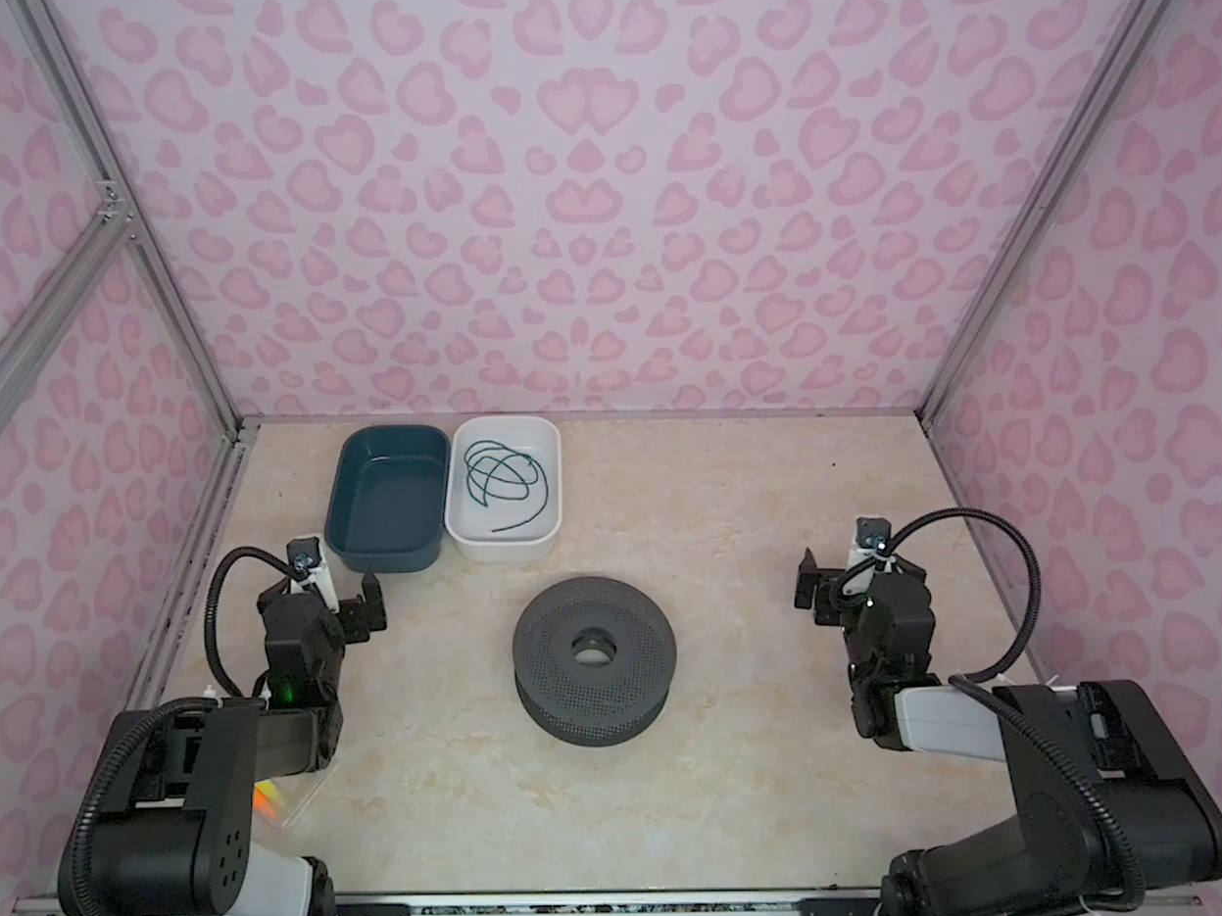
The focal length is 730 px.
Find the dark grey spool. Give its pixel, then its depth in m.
(594, 656), 0.948 m
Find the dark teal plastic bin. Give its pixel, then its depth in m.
(392, 489), 1.141 m
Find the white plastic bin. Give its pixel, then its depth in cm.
(503, 481), 109.5 cm
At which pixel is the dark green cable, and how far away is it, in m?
(493, 468), 1.150 m
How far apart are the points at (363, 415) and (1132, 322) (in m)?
1.08
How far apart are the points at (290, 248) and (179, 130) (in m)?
0.19
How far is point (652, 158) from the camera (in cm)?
94.4
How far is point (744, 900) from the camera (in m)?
0.78
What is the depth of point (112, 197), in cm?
91.9
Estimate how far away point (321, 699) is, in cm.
73.0
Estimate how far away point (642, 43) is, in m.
0.84
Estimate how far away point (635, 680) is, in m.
0.90
